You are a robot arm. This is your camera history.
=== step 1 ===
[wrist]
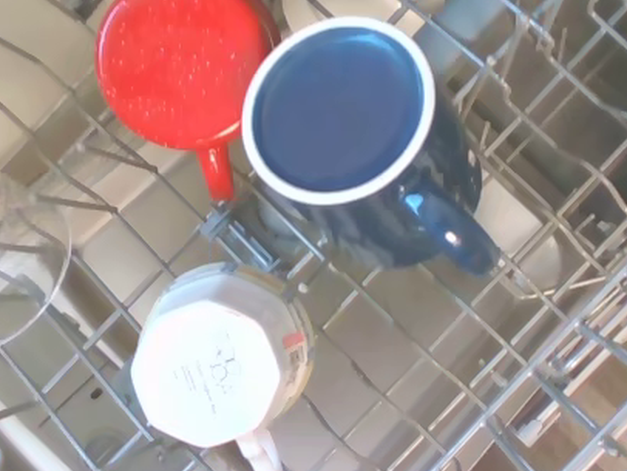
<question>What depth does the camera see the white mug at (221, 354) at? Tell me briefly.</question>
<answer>Roughly 378 millimetres from the viewpoint.</answer>
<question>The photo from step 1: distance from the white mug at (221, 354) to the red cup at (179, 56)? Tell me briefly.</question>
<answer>Estimated: 138 millimetres.</answer>
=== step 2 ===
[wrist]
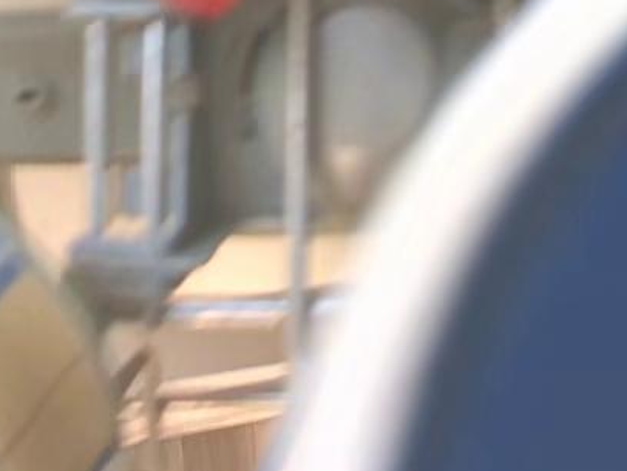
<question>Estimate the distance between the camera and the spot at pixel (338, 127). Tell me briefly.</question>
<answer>Approximately 153 millimetres.</answer>
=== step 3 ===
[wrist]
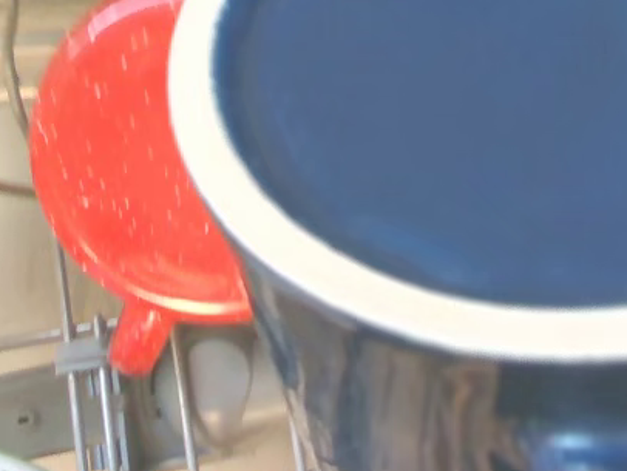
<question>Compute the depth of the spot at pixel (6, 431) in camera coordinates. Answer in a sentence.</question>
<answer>It's roughly 322 millimetres from the lens.</answer>
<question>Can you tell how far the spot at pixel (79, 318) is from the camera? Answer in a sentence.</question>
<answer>The spot at pixel (79, 318) sits about 309 millimetres away.</answer>
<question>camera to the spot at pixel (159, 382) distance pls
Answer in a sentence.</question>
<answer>It's 305 millimetres away.</answer>
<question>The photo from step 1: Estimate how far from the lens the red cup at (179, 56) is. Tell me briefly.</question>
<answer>Somewhere near 423 millimetres.</answer>
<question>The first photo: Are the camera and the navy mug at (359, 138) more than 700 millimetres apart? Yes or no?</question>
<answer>No.</answer>
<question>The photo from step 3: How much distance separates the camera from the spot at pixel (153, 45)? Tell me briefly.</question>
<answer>Roughly 205 millimetres.</answer>
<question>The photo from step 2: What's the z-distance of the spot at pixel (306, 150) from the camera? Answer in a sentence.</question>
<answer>The camera is 151 millimetres from the spot at pixel (306, 150).</answer>
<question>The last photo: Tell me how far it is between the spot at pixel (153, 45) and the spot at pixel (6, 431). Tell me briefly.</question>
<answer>173 millimetres or so.</answer>
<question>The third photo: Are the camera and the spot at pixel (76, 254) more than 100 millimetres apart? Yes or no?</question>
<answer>Yes.</answer>
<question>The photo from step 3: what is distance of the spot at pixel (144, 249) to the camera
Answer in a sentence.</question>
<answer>Its depth is about 221 millimetres.</answer>
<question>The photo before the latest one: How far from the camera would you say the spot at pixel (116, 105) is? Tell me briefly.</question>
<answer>About 158 millimetres from the camera.</answer>
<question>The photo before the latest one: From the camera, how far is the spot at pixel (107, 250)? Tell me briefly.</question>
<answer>Close to 144 millimetres.</answer>
